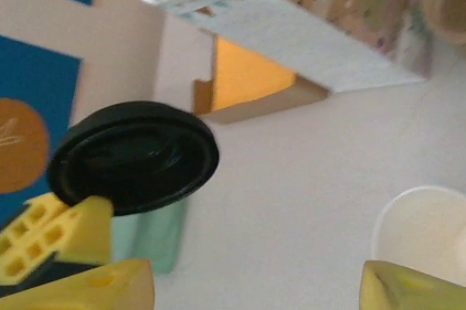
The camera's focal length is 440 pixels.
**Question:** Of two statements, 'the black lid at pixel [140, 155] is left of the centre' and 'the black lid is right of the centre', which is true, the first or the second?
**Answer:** The first

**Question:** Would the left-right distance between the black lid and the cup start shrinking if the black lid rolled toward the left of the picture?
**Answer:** No

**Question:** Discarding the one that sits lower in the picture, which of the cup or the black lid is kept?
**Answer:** The black lid

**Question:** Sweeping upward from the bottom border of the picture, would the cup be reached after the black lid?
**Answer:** No

